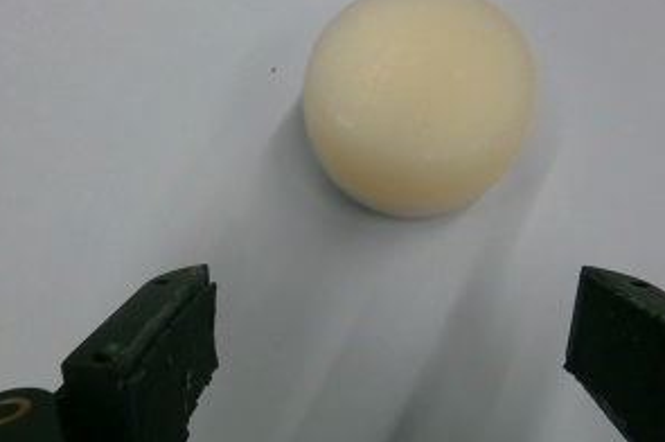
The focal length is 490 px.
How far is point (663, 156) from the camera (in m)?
0.16
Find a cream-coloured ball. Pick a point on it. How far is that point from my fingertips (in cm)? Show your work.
Where the fingertips would meet: at (391, 296), depth ≈ 11.4 cm
Cream-coloured ball: at (420, 80), depth ≈ 12.9 cm
Ahead = object depth - fingertip depth = 12.9 - 11.4 = 1.5 cm
Right of the fingertips ≈ 0.9 cm
Down from the fingertips ≈ -5.6 cm
Total distance = sqrt(ahead^2 + right^2 + down^2) = sqrt(1.5^2 + 0.9^2 + (-5.6)^2) = 5.9 cm
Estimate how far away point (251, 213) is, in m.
0.16
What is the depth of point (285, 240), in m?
0.16
